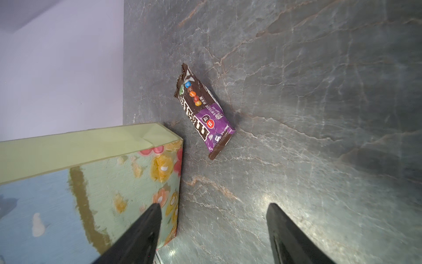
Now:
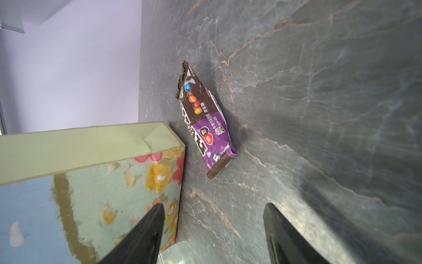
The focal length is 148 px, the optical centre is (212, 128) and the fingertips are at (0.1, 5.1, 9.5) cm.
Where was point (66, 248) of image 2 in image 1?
[83, 236]
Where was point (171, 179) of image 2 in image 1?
[173, 170]
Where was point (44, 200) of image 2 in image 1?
[62, 191]
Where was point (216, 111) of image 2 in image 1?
[213, 103]
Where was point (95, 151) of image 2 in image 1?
[101, 148]
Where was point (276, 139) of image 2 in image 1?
[263, 115]
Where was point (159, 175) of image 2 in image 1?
[162, 165]
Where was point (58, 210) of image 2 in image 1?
[75, 201]
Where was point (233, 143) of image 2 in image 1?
[230, 124]
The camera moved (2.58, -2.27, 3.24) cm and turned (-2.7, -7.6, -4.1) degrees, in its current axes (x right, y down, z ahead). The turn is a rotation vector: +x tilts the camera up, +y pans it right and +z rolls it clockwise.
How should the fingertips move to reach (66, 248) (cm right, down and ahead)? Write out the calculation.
Match in image 1: (83, 236)
Lens distortion: small
Corrected for the turn = (83, 236) rotated by (2.7, 7.6, 4.1) degrees = (111, 208)
Disparity in x = 111 − 66 = 45 px
Pixels from centre = 111 − 212 = -101 px
Depth = (focal length × move right − pixels from centre × move ahead) / disparity = (148 × 2.58 − (-101) × 3.24) / 45 = (381.84 − (-327.24)) / 45 = 709.08 / 45 = 15.8 cm
Right of the camera ≈ -15.6 cm
Down from the camera ≈ 11.9 cm
Offset = (right, down, depth) − fingertips = (-15.6, 11.9, 15.8) − (0.1, 5.1, 9.5) = (-15.7, 6.8, 6.3) cm
Between the fingers? no
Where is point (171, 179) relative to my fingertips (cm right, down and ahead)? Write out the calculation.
Match in image 1: (173, 170)
Lens distortion: small
Corrected for the turn = (173, 170) rotated by (2.7, 7.6, 4.1) degrees = (191, 159)
Disparity in x = 191 − 171 = 20 px
Pixels from centre = 191 − 212 = -21 px
Depth = (focal length × move right − pixels from centre × move ahead) / disparity = (148 × 2.58 − (-21) × 3.24) / 20 = (381.84 − (-68.04)) / 20 = 449.88 / 20 = 22.5 cm
Right of the camera ≈ -6.2 cm
Down from the camera ≈ 7.3 cm
Offset = (right, down, depth) − fingertips = (-6.2, 7.3, 22.5) − (0.1, 5.1, 9.5) = (-6.3, 2.2, 13.0) cm
Between the fingers? no
